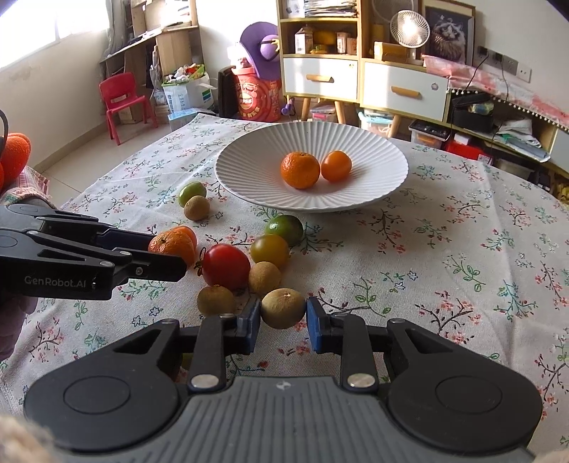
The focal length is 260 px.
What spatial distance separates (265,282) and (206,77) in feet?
5.535

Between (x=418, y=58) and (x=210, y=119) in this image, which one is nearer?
(x=210, y=119)

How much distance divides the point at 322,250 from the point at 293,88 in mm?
1155

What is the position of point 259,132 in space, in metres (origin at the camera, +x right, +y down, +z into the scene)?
(-0.030, -0.145, 0.330)

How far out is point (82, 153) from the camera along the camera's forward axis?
153.8 centimetres

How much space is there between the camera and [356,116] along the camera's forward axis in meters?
1.171

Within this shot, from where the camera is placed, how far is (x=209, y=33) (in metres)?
1.313

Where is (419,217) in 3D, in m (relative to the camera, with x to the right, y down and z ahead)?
(0.141, -0.025, 0.246)

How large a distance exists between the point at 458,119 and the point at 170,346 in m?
1.172

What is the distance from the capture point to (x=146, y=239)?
0.609ft

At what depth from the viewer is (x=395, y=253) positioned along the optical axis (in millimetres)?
215

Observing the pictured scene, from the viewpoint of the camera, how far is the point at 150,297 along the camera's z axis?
203 mm

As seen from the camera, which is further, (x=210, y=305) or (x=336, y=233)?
(x=336, y=233)

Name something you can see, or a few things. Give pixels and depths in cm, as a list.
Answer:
- small brown fruit (283,308): 12.8 cm
- red tomato (226,265): 18.9 cm

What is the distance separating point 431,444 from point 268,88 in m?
1.494

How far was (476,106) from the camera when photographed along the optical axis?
71.8 cm

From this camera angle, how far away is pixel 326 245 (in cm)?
22.6

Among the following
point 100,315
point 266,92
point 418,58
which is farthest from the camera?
point 266,92
